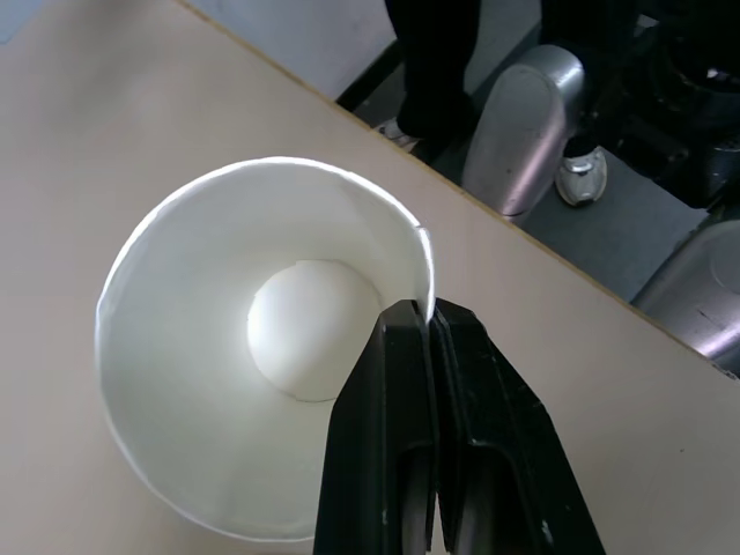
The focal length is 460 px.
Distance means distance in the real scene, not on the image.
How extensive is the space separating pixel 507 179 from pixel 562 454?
48.4 centimetres

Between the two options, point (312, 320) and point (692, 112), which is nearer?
point (312, 320)

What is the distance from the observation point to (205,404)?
114mm

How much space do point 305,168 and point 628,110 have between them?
40.6 cm

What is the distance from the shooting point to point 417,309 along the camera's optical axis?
0.286 ft

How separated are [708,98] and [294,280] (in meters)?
0.36

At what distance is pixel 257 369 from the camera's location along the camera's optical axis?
0.463 ft

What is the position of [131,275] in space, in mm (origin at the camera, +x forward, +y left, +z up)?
(91, 48, 1)

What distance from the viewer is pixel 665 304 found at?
0.45 m

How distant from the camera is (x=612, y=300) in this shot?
24.7cm

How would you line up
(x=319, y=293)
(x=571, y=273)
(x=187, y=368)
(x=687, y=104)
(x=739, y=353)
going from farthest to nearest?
(x=739, y=353) > (x=687, y=104) > (x=571, y=273) > (x=319, y=293) > (x=187, y=368)

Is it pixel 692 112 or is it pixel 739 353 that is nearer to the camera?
pixel 692 112

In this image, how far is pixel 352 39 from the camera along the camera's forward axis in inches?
36.87

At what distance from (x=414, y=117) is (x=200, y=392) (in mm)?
908

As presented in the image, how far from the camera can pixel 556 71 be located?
0.41 metres

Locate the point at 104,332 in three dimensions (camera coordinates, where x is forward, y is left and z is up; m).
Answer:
(0.089, 0.052, -0.010)

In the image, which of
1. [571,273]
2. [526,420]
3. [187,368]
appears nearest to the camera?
[526,420]

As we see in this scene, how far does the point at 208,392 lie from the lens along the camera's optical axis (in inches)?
4.66

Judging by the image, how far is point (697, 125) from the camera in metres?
0.36

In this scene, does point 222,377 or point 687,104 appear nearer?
point 222,377

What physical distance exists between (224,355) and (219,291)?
0.02m

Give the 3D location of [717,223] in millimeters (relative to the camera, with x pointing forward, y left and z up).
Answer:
(400, -309, 50)

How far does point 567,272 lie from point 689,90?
0.21m
